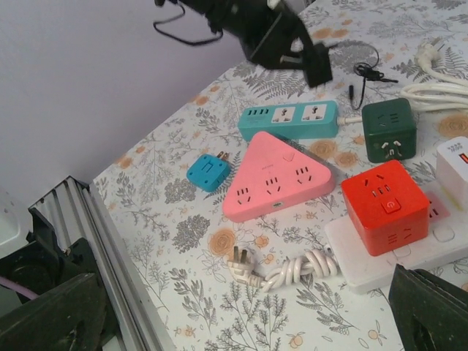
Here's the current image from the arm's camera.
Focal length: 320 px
Operator: is the pink triangular power strip closer to the camera than the plug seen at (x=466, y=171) or farther? one word please
Robot: farther
Operator: In the image, does the dark green cube seen at (x=388, y=123) appear to the left of the gripper?
Robot: no
Operator: Would shifting the pink triangular power strip to the right be the way to align it with the stationary gripper?
Robot: no
